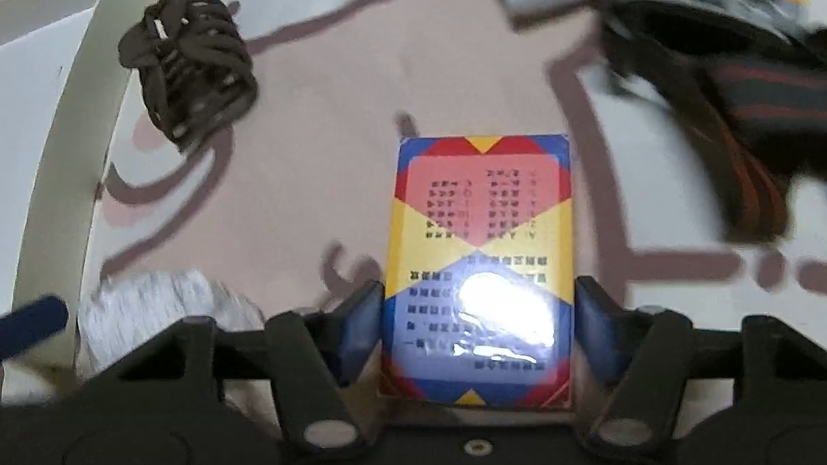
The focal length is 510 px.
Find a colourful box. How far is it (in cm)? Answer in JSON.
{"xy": [477, 326], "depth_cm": 12.8}
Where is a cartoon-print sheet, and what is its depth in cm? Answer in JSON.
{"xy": [379, 38], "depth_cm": 21.7}
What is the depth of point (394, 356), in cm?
12.8
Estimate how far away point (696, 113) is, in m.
0.150
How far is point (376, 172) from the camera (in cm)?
19.4
